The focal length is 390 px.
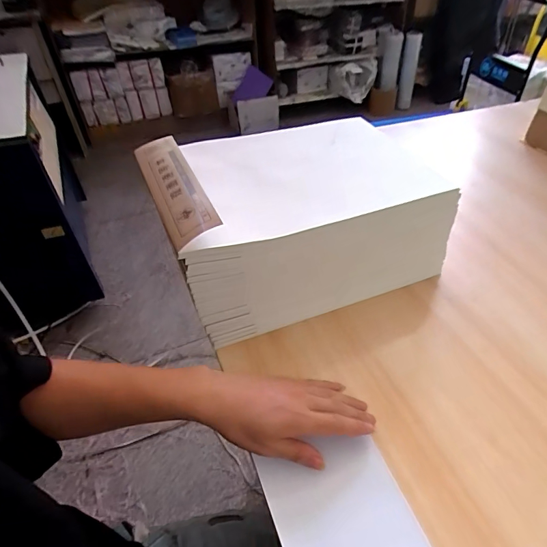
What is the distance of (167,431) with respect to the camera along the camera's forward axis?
4.202 feet

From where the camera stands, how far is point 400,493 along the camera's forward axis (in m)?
0.35

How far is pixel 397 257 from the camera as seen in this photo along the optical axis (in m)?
0.55

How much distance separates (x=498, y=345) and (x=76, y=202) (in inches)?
88.10

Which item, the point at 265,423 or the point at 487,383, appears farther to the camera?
the point at 487,383

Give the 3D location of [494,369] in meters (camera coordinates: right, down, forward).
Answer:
(0.287, 0.125, 0.475)

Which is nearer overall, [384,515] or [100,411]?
[384,515]

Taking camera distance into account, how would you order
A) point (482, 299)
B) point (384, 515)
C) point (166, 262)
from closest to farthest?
point (384, 515)
point (482, 299)
point (166, 262)

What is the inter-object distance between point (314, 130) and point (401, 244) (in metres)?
0.25

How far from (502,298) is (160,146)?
0.55 metres

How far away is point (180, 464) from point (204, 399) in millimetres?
988

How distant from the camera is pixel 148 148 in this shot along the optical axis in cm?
58.2

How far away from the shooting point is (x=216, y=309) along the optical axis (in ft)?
1.59

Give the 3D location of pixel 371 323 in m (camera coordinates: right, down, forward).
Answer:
(0.139, 0.071, 0.543)

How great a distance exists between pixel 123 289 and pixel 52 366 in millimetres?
1486

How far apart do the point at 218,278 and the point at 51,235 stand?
4.058 ft

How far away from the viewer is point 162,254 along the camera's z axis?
1986 mm

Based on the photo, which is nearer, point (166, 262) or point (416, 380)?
point (416, 380)

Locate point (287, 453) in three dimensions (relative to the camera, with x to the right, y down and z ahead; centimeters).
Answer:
(1.4, 17.8, 37.2)

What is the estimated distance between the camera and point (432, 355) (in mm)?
498

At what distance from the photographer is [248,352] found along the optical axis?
1.722ft

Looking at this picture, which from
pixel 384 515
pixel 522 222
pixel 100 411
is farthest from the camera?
pixel 522 222

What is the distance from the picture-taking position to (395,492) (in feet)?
1.17
